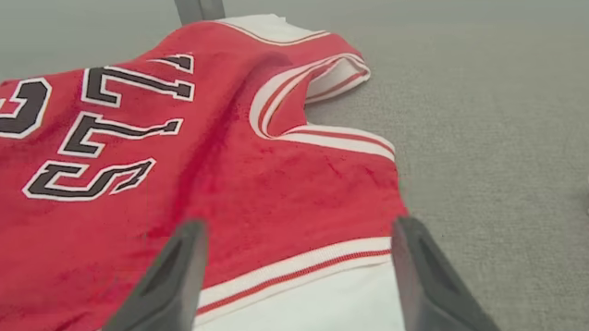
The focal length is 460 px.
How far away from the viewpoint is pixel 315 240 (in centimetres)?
21.9

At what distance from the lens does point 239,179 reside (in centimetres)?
24.3

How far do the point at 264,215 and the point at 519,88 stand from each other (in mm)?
219

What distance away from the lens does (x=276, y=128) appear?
0.27 meters

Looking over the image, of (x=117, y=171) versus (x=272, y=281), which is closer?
(x=272, y=281)

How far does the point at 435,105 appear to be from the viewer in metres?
0.32

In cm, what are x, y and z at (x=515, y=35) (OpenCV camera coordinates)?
(19.6, -11.5, 40.4)

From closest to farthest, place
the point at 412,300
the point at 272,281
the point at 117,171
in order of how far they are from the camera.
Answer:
the point at 412,300 < the point at 272,281 < the point at 117,171

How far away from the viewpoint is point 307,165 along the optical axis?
0.25 meters

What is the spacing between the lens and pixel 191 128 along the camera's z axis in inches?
10.21

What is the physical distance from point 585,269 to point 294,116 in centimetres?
16.9

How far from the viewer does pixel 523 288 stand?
8.00 inches

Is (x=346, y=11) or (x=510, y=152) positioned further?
(x=346, y=11)

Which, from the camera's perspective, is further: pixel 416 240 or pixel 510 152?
pixel 510 152

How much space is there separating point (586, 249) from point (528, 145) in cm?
7.9

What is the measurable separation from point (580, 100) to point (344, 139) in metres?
0.18

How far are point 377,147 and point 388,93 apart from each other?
88mm

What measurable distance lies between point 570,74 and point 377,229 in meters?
0.23

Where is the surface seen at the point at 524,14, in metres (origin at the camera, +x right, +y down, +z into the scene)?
(0.338, -0.221, 0.664)

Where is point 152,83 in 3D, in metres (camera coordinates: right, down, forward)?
(-0.086, -0.049, 0.273)

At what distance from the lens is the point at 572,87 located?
1.066 ft

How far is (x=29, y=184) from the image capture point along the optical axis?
24.3 cm

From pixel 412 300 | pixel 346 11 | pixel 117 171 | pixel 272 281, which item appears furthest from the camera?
pixel 346 11
